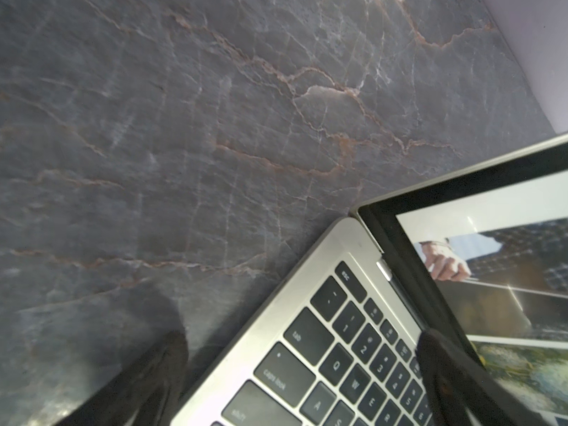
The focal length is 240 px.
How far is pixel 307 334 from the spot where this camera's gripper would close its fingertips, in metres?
0.018

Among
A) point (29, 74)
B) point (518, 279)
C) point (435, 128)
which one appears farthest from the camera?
point (435, 128)

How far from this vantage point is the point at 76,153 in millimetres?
85

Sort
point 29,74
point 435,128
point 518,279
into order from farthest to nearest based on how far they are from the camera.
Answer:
point 435,128
point 518,279
point 29,74

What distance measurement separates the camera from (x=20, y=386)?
83mm

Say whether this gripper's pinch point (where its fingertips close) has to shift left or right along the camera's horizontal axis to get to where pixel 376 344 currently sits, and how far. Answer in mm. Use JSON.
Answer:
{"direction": "right", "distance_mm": 45}

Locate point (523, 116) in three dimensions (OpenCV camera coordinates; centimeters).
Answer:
(21.4, -8.0, 20.1)

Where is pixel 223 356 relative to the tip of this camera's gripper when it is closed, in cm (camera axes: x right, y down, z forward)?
(-3.1, 0.7, 0.7)

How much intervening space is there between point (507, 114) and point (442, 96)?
0.087 meters

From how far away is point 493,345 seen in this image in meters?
0.130

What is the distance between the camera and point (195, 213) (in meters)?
0.100

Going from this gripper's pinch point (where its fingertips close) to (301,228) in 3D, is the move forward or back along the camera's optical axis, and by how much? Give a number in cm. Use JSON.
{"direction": "forward", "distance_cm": 2.4}

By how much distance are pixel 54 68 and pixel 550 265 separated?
0.192 m

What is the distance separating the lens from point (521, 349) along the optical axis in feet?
0.401

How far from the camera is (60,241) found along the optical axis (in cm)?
8.5

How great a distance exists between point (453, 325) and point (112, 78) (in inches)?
7.76

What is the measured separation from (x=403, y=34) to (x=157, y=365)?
0.196 meters

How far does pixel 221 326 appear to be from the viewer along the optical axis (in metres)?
0.107

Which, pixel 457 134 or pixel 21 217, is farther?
pixel 457 134

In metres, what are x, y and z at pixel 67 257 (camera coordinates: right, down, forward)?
(-0.073, 0.014, 0.086)

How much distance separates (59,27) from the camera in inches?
3.19

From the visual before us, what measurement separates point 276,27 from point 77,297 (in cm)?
12.8

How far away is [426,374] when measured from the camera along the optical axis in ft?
0.266

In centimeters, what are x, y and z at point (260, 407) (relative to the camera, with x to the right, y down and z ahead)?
(-1.0, 7.9, 10.5)

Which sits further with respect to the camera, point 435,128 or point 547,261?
point 435,128

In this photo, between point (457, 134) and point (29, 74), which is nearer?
point (29, 74)

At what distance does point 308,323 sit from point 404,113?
0.415 ft
